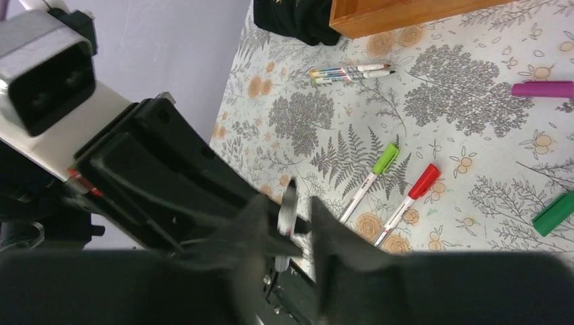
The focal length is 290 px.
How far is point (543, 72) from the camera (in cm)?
25.3
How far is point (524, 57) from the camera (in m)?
0.263
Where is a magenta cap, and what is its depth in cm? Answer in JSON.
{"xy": [558, 89], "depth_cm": 23.7}
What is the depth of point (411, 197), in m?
0.318
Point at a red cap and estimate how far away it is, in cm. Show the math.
Position in the image: (431, 174)
Edges: (413, 198), (436, 167)
Apparent size = sqrt((436 - 413)^2 + (198 - 167)^2) = 39 px
Actual size: about 4.0 cm
Depth = focal length * actual size / apparent size = 290 * 4.0 / 39 = 29.7 cm
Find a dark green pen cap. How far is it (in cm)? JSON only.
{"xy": [555, 213], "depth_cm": 23.1}
